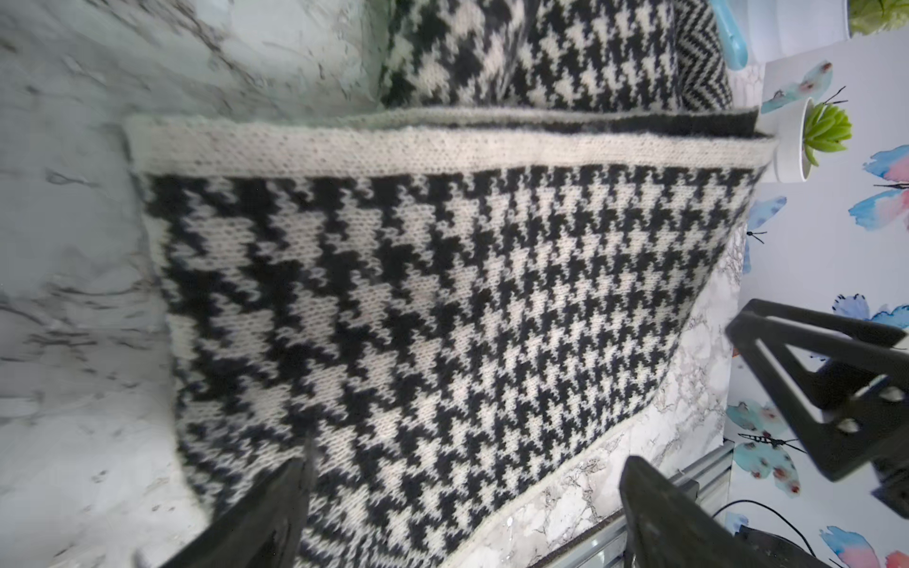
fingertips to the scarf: 0 inches to the left, 1 inch up, 3 inches forward
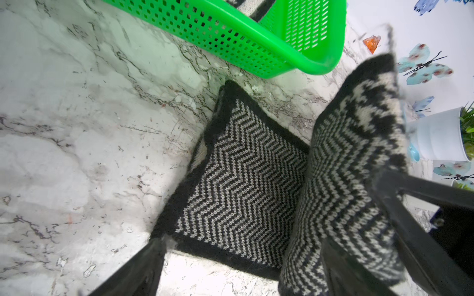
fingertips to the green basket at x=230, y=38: 0 inches to the left, 4 inches up, 6 inches forward
